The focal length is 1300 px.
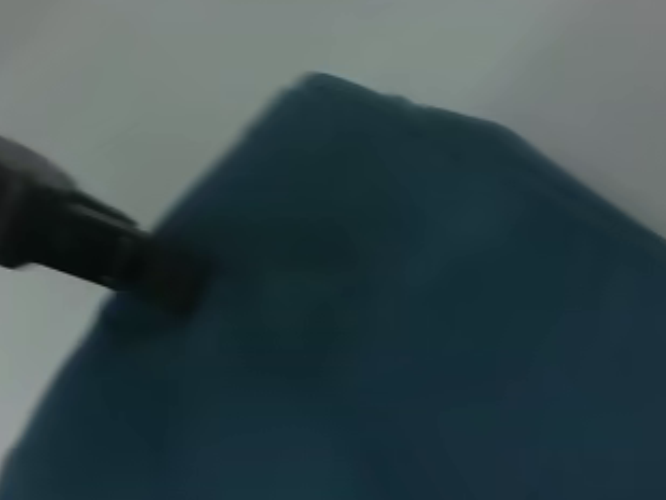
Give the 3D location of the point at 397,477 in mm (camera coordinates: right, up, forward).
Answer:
(19, -68, 389)

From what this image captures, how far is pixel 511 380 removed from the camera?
0.40m

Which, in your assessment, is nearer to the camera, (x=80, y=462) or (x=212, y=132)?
(x=80, y=462)

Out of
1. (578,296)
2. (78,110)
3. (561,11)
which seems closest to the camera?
(578,296)

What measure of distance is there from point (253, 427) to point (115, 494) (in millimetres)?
52

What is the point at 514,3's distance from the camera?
521mm

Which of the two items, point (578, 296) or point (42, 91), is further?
point (42, 91)

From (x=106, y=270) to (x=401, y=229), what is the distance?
0.344ft

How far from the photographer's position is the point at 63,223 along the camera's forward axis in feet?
1.32

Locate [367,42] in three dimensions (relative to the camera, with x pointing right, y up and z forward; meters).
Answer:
(0.014, 0.086, 0.545)

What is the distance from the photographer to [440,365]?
412 millimetres

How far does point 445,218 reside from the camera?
45.2cm

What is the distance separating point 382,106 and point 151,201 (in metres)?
0.10

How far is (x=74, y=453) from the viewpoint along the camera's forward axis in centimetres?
44.9

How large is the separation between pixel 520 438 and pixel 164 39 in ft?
1.03

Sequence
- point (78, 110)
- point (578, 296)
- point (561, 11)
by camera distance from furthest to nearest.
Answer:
point (78, 110) > point (561, 11) > point (578, 296)

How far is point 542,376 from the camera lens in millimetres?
395

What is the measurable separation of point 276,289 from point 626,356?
12.9 cm

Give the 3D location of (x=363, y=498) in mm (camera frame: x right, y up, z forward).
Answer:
(9, -74, 389)

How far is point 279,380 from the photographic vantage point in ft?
1.42

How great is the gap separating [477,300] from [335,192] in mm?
85

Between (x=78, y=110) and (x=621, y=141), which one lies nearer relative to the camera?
(x=621, y=141)

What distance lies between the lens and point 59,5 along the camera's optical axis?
683 millimetres
